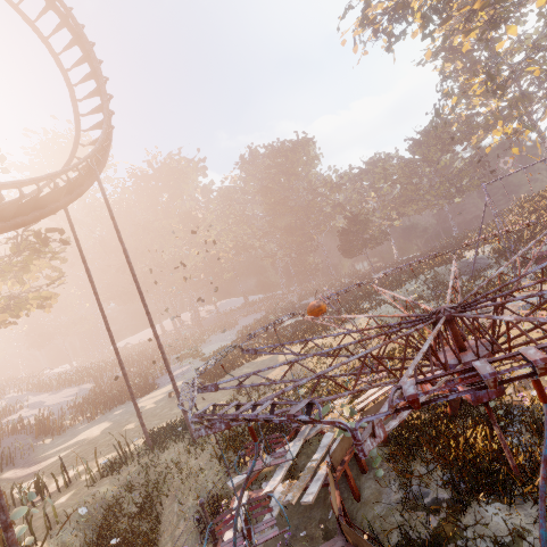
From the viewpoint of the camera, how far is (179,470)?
12537 millimetres

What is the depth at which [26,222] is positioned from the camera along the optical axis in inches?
448

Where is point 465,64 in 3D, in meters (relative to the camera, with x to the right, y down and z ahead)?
(28.07, -30.75, 51.68)

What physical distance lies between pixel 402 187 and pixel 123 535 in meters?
67.7

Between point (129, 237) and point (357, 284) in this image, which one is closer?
point (357, 284)

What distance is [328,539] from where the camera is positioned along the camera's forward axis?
8.44m

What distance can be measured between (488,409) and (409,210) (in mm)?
60030

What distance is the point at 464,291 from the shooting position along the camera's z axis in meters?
23.9

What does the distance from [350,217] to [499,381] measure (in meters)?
50.1

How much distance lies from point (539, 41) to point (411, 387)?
65.3m

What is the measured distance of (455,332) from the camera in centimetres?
694

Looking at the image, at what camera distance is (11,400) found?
3857 cm

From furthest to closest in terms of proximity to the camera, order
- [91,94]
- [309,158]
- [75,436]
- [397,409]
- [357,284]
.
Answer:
[309,158] > [75,436] > [91,94] > [357,284] > [397,409]

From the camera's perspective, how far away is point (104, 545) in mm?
11385

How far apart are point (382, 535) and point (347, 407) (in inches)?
93.7

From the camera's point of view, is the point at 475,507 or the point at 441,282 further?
the point at 441,282

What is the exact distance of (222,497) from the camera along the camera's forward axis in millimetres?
10908

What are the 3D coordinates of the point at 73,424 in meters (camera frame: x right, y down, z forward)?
(-14.47, 10.79, 26.83)

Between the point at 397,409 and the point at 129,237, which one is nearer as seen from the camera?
the point at 397,409

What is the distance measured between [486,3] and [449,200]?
35.3m

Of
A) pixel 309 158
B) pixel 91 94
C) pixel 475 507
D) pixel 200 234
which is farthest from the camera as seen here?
pixel 200 234

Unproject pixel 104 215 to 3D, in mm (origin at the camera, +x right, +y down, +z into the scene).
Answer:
(-31828, -11092, 67070)

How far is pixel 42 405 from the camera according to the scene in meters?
34.0
